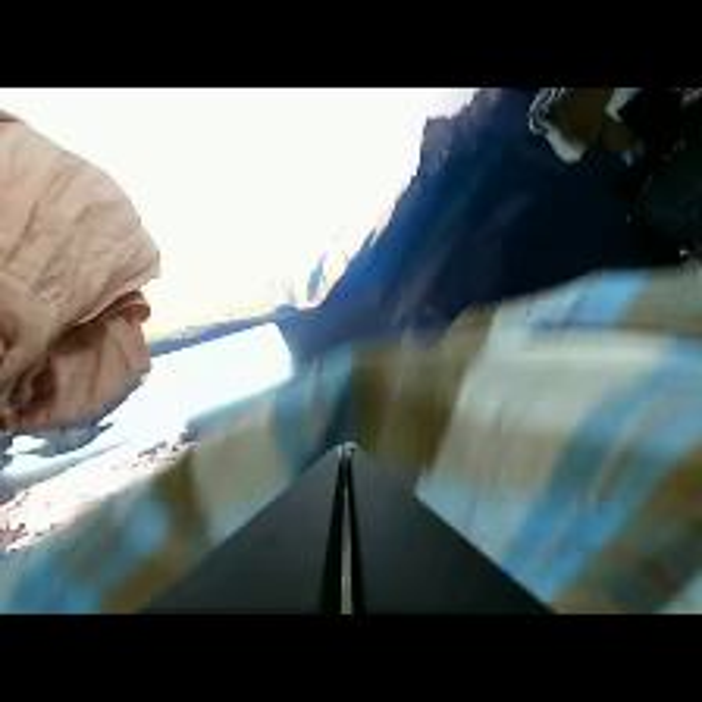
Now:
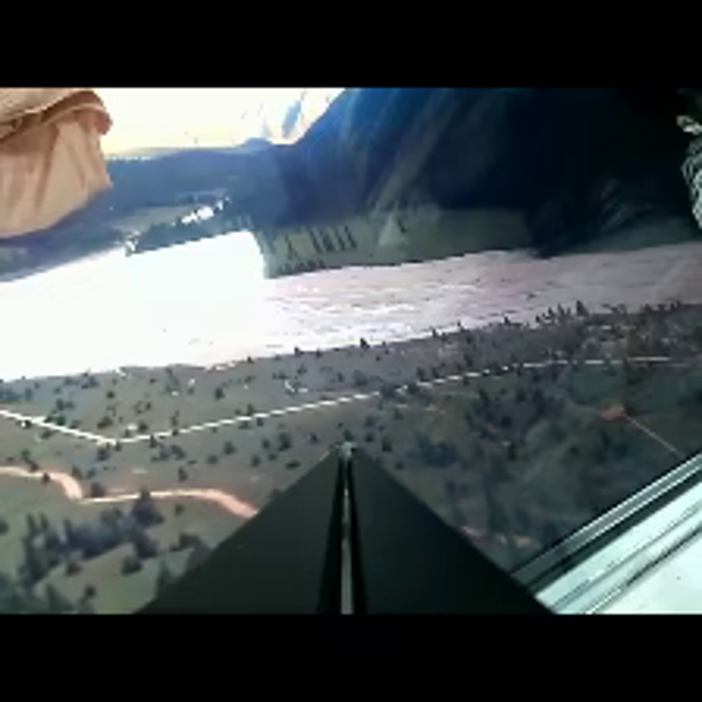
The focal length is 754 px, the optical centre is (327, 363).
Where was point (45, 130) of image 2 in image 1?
[95, 328]
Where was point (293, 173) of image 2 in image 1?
[315, 334]
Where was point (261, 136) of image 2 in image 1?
[288, 302]
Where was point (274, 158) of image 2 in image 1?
[298, 322]
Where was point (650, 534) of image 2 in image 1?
out of view
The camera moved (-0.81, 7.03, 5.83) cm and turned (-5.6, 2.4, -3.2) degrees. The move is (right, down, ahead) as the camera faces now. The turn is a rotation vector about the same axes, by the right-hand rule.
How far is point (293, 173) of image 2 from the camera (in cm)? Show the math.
Match in image 1: (315, 334)
Lens distortion: small
Without the rotation = (315, 334) rotated by (5.6, -2.4, 3.2) degrees = (287, 258)
Shift in y = 258 - 173 = 85 px
Pixels from centre = 258 - 363 = -105 px
Depth = (focal length * move down - pixels from centre * move ahead) / shift = (754 * 7.03 - (-105) * 5.83) / 85 = (5300.62 - (-612.15)) / 85 = 5912.77 / 85 = 69.6 cm
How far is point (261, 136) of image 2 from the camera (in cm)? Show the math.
Match in image 1: (288, 302)
Lens distortion: small
Without the rotation = (288, 302) rotated by (5.6, -2.4, 3.2) degrees = (261, 224)
Shift in y = 224 - 136 = 88 px
Pixels from centre = 224 - 363 = -139 px
Depth = (focal length * move down - pixels from centre * move ahead) / shift = (754 * 7.03 - (-139) * 5.83) / 88 = (5300.62 - (-810.37)) / 88 = 6110.99 / 88 = 69.4 cm
